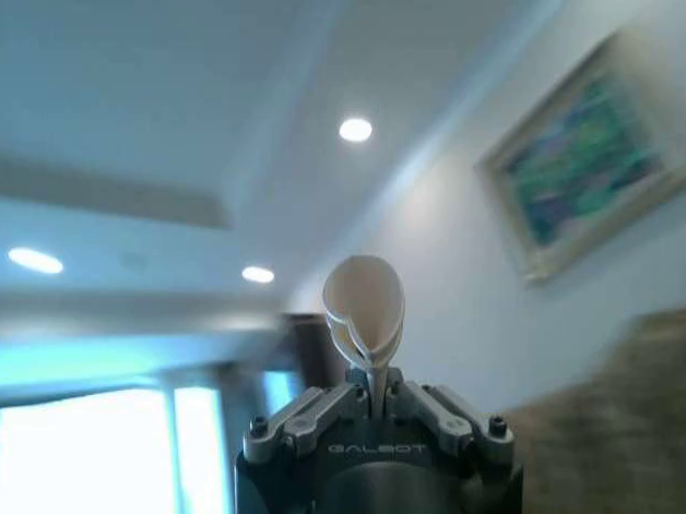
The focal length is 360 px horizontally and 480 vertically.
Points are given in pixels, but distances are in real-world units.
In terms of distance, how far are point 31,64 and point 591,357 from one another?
112.01 inches

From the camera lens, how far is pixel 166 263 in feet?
9.184

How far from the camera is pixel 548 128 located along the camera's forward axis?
190.7 centimetres

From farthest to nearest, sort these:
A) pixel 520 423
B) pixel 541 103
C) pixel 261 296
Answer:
pixel 261 296 → pixel 541 103 → pixel 520 423

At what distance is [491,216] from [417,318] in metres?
0.746

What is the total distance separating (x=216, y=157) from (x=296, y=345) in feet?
4.463

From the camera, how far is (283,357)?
3.182 meters

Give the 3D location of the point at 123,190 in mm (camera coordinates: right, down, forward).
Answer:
(-1452, -332, 2353)

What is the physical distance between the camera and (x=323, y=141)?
240.1cm

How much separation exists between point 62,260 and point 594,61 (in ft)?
10.906

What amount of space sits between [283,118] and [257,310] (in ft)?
6.920

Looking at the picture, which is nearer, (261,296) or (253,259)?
(253,259)

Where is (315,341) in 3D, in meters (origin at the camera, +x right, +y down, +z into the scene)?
(-0.256, 0.573, 3.236)

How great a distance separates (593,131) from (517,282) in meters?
0.689

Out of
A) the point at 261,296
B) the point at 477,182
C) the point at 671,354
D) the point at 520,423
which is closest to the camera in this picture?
the point at 671,354

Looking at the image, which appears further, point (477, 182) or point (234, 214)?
point (234, 214)

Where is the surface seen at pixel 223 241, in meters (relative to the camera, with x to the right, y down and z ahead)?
(-0.955, -0.093, 2.835)

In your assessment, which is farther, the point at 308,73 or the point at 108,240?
the point at 108,240

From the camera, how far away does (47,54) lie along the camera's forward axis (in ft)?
5.324

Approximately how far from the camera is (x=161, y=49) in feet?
5.808

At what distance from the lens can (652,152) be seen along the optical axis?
158.0cm

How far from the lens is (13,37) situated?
1.444m

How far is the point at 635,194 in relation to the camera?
5.333 feet
